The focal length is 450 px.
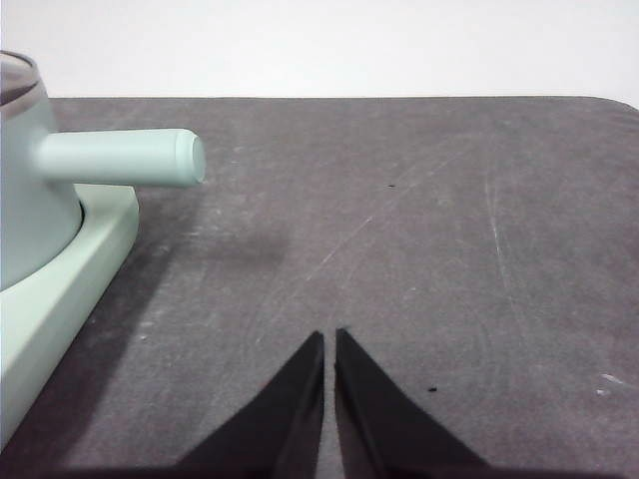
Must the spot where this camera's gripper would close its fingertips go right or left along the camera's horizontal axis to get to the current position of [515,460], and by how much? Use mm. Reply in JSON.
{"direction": "right", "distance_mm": 90}

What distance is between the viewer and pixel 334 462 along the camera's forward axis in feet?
0.71

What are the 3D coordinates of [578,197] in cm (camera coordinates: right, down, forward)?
(24.2, -4.0, 43.7)

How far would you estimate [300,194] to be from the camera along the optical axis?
0.44 metres

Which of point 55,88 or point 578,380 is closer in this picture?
point 578,380

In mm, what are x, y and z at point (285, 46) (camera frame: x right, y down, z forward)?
(-61, -275, 646)

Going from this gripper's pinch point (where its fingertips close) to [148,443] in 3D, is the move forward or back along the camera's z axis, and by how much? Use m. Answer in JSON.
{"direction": "forward", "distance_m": 0.100}

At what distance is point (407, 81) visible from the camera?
67.5cm

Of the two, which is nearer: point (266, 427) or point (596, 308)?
point (266, 427)

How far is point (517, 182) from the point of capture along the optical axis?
1.515ft

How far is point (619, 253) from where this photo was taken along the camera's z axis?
36.0 centimetres

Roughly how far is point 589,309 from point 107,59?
676mm

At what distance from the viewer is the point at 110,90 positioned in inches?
26.52

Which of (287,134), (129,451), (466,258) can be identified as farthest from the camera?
(287,134)

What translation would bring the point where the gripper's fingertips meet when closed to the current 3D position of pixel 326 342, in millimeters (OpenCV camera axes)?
(-1, 35, 156)

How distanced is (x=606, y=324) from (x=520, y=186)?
7.59 inches

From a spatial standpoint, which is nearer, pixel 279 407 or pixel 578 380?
pixel 279 407

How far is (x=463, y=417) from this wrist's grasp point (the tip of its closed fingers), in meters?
0.15

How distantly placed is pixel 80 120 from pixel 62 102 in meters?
0.10

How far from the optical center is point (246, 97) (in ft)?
2.24

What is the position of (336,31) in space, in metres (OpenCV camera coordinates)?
(0.013, -0.292, 0.637)

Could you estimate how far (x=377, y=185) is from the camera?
0.45 m

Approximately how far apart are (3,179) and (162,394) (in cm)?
13.5

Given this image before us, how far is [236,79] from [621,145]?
0.52 m

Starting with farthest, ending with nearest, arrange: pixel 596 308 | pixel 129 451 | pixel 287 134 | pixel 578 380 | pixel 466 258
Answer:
pixel 287 134 > pixel 466 258 > pixel 596 308 > pixel 578 380 > pixel 129 451

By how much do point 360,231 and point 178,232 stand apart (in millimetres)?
154

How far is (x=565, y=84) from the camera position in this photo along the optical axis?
2.240 ft
